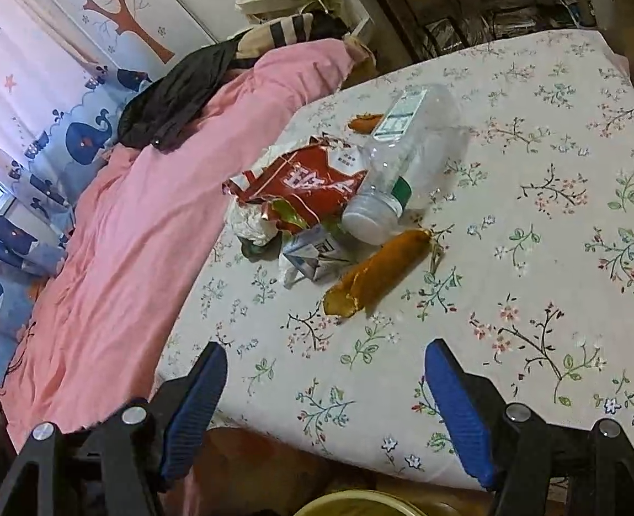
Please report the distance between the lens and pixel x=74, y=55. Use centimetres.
111cm
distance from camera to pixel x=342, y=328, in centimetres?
24cm
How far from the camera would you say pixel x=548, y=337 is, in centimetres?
15cm
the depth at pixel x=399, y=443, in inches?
6in
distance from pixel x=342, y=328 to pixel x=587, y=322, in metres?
0.17m
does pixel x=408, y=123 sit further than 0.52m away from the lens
Nope
